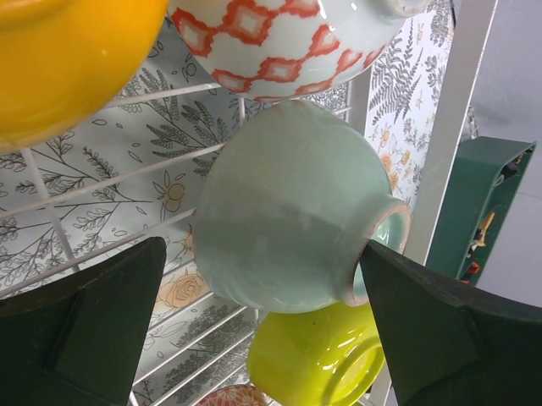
From the camera's point of view, which is nearer: the orange bowl @ <68, 58> or the red-patterned bowl @ <279, 41>?
orange bowl
From the camera's point of view, which is nearer: the spot at pixel <326, 216> or the spot at pixel <38, 257>?
spot at pixel <326, 216>
From the camera's point of view, which is nearer: the mint bowl @ <288, 211> or the spot at pixel <48, 364>?
spot at pixel <48, 364>
From the camera's point of view, which is nearer: the spot at pixel <432, 291> or the spot at pixel <444, 169>?
spot at pixel <432, 291>
How far apart, point to point, are the orange bowl @ <68, 58> and the red-patterned bowl @ <279, 41>? Give it in meters.
0.067
Camera distance of the spot at pixel <17, 289>? Give it in meters.
0.148
Depth to the spot at pixel <158, 164>, please. Give it in meters.
0.175
